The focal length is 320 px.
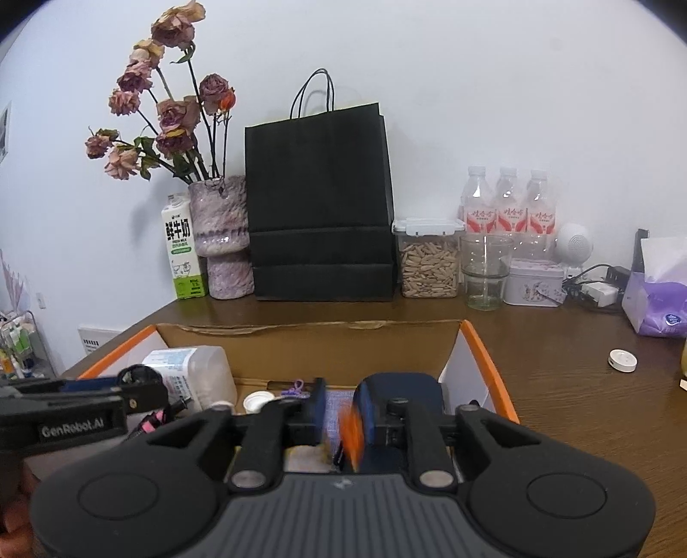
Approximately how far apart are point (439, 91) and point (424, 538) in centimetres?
65.1

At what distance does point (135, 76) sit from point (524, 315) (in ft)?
2.423

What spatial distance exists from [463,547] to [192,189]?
64.8 centimetres

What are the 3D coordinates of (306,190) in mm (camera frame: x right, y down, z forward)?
(-63, -201, 508)

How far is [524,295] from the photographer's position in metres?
0.462

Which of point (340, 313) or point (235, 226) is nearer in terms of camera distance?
point (340, 313)

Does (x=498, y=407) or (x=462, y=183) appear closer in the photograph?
(x=498, y=407)

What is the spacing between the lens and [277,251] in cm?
55.6

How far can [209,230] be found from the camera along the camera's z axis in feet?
1.821

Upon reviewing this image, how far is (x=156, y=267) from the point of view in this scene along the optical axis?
77.5 centimetres

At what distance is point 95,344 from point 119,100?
3.191 feet

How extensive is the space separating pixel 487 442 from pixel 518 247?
0.533m

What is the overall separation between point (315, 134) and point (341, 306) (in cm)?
29.4

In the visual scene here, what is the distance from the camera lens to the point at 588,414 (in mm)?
219

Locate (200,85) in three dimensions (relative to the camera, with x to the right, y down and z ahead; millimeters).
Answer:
(-240, -375, 395)

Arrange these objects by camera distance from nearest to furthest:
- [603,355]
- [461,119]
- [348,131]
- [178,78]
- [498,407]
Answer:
1. [498,407]
2. [603,355]
3. [348,131]
4. [461,119]
5. [178,78]

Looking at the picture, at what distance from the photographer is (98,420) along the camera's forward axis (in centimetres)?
11.0

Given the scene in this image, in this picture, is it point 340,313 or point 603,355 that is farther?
point 340,313

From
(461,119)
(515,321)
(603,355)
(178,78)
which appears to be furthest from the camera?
(178,78)

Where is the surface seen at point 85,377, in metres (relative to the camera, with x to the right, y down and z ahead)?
(-0.232, 0.060, 0.212)

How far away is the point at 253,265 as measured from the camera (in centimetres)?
57.6

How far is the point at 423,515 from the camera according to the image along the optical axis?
0.046m

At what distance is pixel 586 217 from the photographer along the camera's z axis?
1.617 feet
